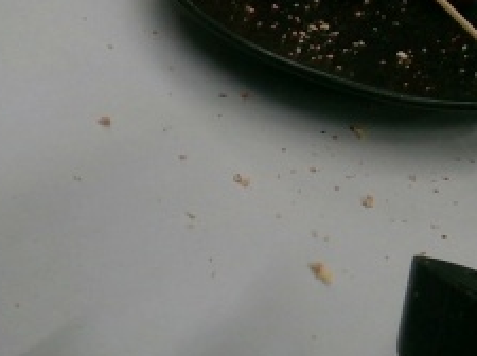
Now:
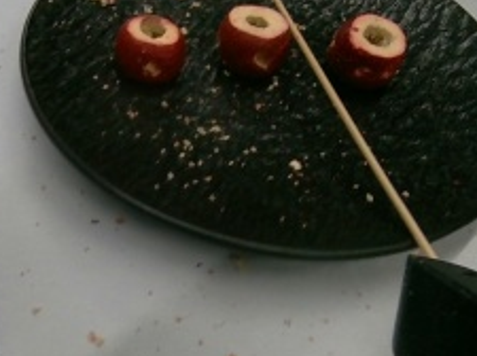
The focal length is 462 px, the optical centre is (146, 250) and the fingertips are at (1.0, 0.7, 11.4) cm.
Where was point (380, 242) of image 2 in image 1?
out of view
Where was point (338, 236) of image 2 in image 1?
[462, 94]
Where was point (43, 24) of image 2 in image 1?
out of view
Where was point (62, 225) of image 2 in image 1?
[193, 96]
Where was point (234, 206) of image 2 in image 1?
[360, 74]
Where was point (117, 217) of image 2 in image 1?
[243, 92]
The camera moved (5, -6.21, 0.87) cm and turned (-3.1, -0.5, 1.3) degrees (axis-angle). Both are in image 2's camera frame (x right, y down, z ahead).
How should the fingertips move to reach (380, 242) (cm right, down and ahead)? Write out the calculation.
Match in image 1: out of view, so can't triangulate
Depth ≈ 14.8 cm
Right of the camera = (x - centre x) * depth / focal length = (380 - 146) * 14.8 / 462 = 7.5 cm
Down from the camera = (y - centre y) * depth / focal length = (242 - 250) * 14.8 / 462 = -0.3 cm
From the fingertips = (right, down, depth) - fingertips = (7.5, -0.3, 14.8) - (1.0, 0.7, 11.4) = (6.5, -1.0, 3.4) cm
Between the fingers? no
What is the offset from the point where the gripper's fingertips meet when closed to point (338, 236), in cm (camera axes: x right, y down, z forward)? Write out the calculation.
Match in image 1: (462, 94)
Lens distortion: small
Corrected for the turn = (462, 94) rotated by (3.1, 0.5, -1.3) degrees = (471, 57)
Parallax in y = 57 - 236 = -179 px
Pixels from centre = 57 - 250 = -193 px
Depth = (focal length * move down - pixels from centre * move ahead) / parallax = (462 * (-6.21) - (-193) * 0.87) / (-179) = (-2869.02 - (-167.91)) / (-179) = -2701.11 / (-179) = 15.1 cm
Right of the camera = (x - centre x) * depth / focal length = (338 - 146) * 15.1 / 462 = 6.3 cm
Down from the camera = (y - centre y) * depth / focal length = (236 - 250) * 15.1 / 462 = -0.5 cm
From the fingertips = (right, down, depth) - fingertips = (6.3, -0.5, 15.1) - (1.0, 0.7, 11.4) = (5.3, -1.2, 3.7) cm
Between the fingers? no
